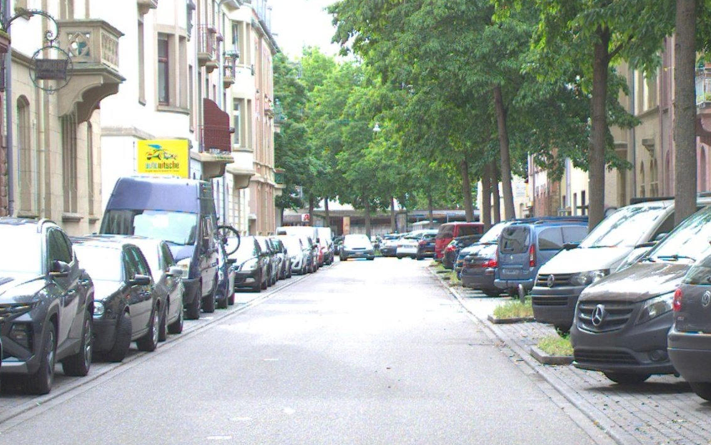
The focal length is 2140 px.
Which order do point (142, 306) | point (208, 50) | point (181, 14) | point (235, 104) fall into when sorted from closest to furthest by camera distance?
point (142, 306), point (181, 14), point (208, 50), point (235, 104)

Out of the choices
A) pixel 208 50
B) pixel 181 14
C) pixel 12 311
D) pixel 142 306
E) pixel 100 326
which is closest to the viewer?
pixel 12 311

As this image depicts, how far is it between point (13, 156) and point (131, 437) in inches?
848

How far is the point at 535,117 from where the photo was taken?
68.5m

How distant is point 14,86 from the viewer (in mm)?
36128

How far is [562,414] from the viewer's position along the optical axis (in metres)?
17.9

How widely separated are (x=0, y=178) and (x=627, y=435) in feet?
67.1

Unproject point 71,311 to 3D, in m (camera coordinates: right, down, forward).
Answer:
(-2.70, 0.84, 20.40)

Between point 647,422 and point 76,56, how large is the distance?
26298mm

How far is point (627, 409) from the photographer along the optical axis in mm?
18278

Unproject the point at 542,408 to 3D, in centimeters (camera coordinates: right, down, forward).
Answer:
(162, 160, 1848)

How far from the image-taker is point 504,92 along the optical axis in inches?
2888

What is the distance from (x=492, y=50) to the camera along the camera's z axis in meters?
62.7

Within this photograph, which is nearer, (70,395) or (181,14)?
(70,395)

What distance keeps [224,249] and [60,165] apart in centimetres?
351

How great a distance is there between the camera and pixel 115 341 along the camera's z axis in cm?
2505

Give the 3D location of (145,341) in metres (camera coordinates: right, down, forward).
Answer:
(-2.48, 1.40, 25.23)

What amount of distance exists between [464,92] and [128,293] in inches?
1775

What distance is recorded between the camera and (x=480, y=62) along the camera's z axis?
6253cm

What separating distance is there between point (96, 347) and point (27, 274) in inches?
105

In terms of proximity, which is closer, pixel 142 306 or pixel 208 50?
pixel 142 306

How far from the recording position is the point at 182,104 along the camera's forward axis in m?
61.4
